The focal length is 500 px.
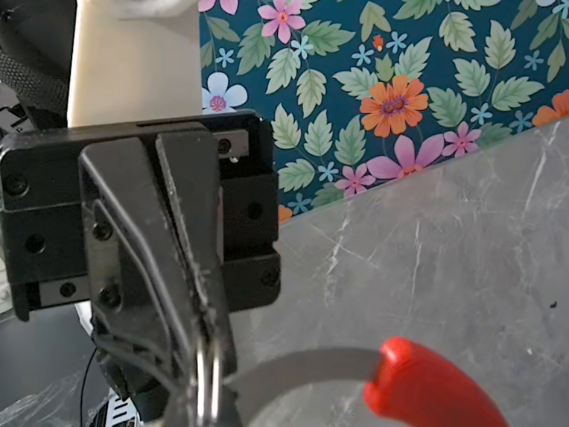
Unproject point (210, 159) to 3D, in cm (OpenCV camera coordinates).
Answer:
(-2.4, -1.7, 15.8)

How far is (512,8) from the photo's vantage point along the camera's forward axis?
76.6 cm

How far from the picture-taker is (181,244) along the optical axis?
13.1 cm

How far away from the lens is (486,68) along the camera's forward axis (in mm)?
806

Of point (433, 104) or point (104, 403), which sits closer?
point (104, 403)

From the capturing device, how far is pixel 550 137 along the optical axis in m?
0.755

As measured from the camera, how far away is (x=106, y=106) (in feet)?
0.564

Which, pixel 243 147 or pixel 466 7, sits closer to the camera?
pixel 243 147

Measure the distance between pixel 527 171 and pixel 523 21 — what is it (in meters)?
0.226

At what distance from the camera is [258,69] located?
2.419 ft

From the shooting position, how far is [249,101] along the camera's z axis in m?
0.759

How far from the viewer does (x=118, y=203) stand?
13.5 cm

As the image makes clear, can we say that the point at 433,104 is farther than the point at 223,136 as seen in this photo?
Yes

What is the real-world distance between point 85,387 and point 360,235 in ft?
1.292

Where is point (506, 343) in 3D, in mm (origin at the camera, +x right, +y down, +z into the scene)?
(199, 107, 539)

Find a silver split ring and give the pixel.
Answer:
[211,382]

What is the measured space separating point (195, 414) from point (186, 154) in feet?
0.280

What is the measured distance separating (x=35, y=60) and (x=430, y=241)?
0.548m
